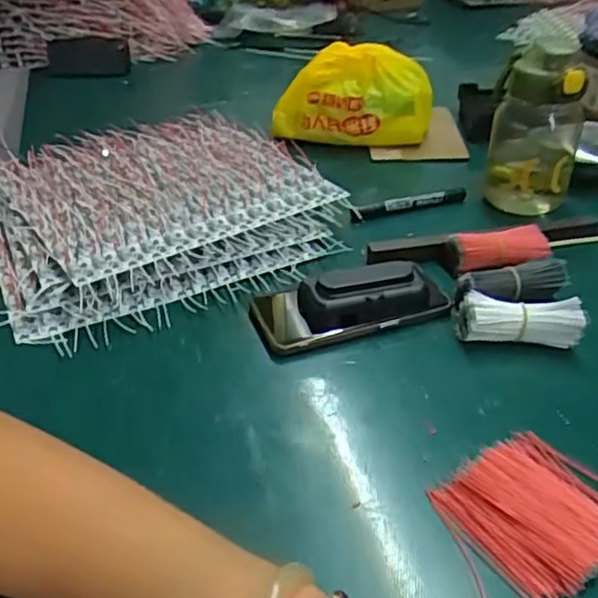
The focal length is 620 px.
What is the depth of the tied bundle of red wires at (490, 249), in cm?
58.4
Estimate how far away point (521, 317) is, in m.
0.48
